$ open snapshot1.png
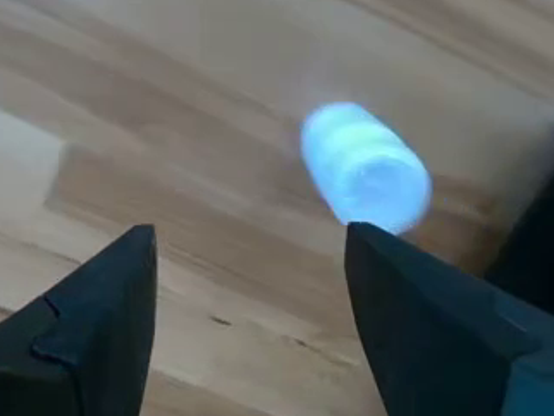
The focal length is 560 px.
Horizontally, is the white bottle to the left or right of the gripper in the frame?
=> Right
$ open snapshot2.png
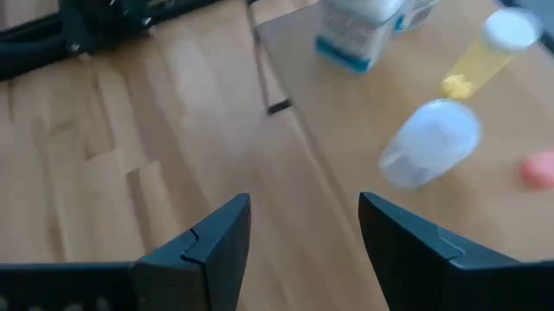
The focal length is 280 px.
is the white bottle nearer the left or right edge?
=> Right
